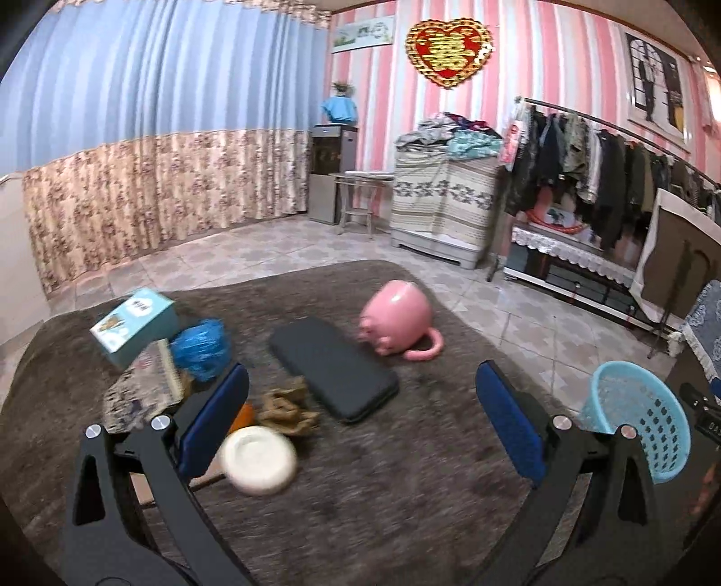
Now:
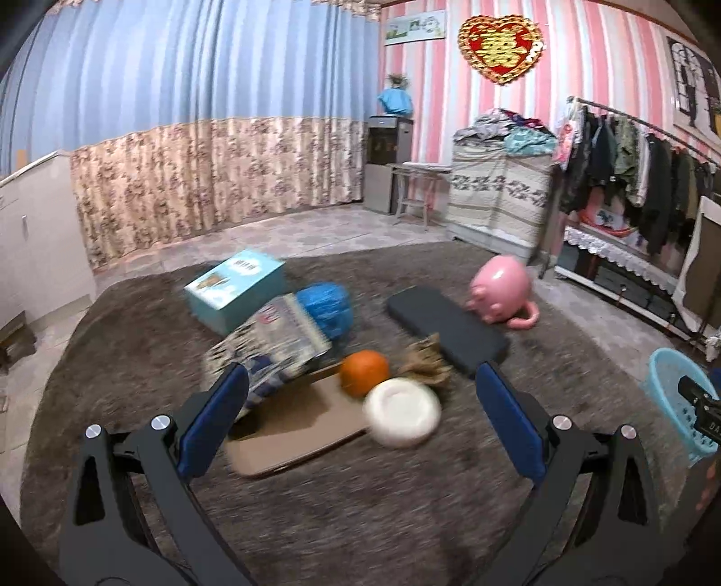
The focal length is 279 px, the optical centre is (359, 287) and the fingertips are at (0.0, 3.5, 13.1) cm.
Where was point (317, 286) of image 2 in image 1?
[198, 326]
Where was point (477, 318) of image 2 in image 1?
[368, 351]
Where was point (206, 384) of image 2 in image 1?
[106, 422]
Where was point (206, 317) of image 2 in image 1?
[110, 357]
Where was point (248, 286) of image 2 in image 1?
[139, 328]
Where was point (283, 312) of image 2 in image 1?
[155, 358]
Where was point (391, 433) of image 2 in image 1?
[240, 482]
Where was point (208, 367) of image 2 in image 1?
[105, 407]
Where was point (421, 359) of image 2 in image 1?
[275, 408]
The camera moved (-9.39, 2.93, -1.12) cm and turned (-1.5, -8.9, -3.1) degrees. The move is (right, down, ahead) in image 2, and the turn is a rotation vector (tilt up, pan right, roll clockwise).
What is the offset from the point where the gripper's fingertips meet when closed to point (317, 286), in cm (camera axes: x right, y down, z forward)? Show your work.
In image 1: (198, 326)
Lens distortion: too large to triangulate
Depth by eye: about 31.1 cm
Right of the camera = (x - centre x) * depth / focal length = (317 - 359) * 31.1 / 279 = -4.7 cm
Down from the camera = (y - centre y) * depth / focal length = (286 - 287) * 31.1 / 279 = -0.1 cm
Offset = (right, down, depth) - fingertips = (-4.7, -0.1, 31.1) - (0.0, 3.5, 13.1) = (-4.7, -3.6, 18.0) cm
Between the fingers? no
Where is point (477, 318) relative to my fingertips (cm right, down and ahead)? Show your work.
In image 1: (368, 351)
Lens distortion: too large to triangulate
Depth by eye: about 31.7 cm
Right of the camera: about 14.3 cm
Down from the camera: about 3.8 cm
Offset = (right, down, depth) - fingertips = (14.3, 3.8, 31.7) - (0.0, 3.5, 13.1) = (14.3, 0.3, 18.6) cm
Between the fingers? no
